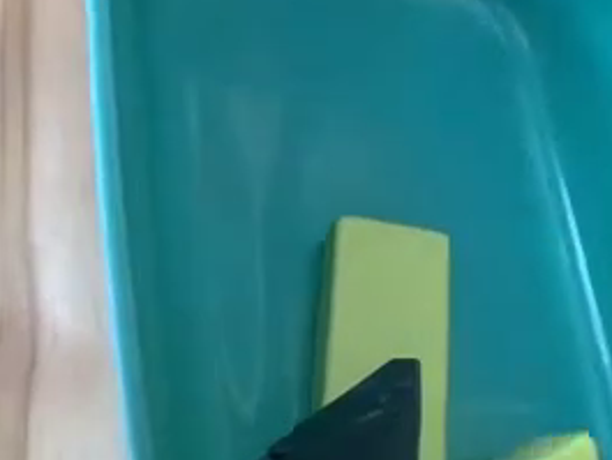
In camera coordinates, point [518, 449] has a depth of 18 cm.
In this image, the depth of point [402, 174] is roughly 21 cm.
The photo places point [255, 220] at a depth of 20 cm.
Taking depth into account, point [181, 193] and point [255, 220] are 2 cm apart.
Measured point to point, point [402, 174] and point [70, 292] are 9 cm apart.
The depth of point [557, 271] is 21 cm.
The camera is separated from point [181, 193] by 19 cm.
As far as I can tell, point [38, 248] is 18 cm from the camera.
